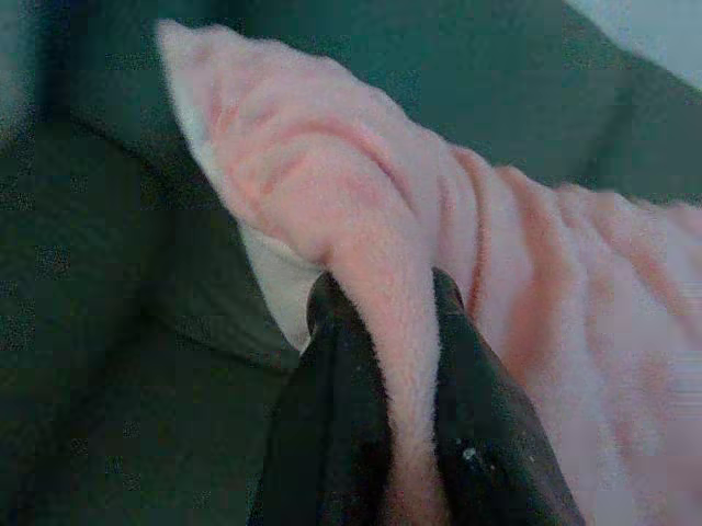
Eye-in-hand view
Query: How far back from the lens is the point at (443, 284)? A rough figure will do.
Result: Around 0.08 meters.
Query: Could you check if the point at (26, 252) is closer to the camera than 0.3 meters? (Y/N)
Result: N.
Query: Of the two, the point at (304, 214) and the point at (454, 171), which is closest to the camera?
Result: The point at (304, 214).
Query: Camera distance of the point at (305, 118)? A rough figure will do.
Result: Around 0.11 meters.
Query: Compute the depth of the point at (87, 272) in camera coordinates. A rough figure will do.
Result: Around 0.40 meters.
